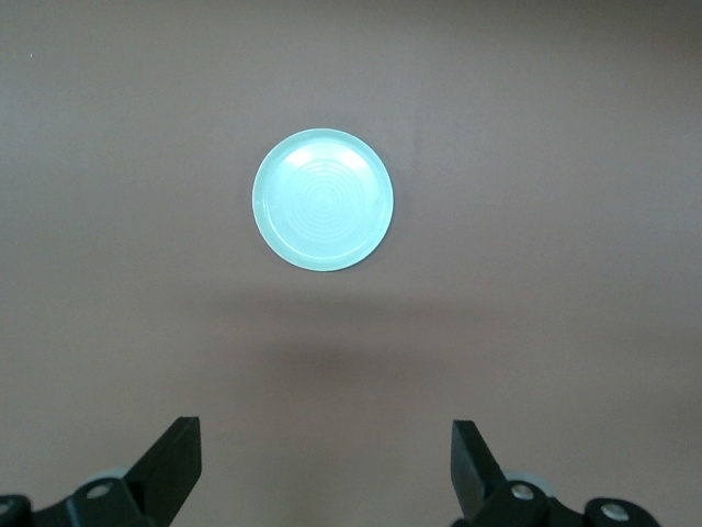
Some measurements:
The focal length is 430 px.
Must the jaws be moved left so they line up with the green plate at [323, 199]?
Yes.
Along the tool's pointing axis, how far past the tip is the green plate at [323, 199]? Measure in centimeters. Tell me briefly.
Around 42.2 centimeters forward.
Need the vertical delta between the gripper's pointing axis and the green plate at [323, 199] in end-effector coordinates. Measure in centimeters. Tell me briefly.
Nudge it 11.9 centimeters up.
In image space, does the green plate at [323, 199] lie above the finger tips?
Yes.
